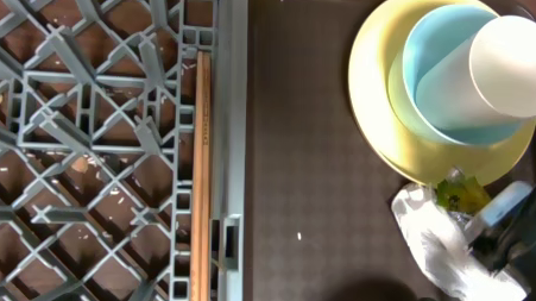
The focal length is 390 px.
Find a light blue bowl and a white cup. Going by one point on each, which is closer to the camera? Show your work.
Light blue bowl: pixel (451, 24), depth ≈ 31.7 cm
White cup: pixel (492, 85), depth ≈ 26.5 cm
Comparison: 26.5 < 31.7
Answer: white cup
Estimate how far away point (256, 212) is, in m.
0.321
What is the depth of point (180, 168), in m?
0.302
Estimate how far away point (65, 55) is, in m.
0.242
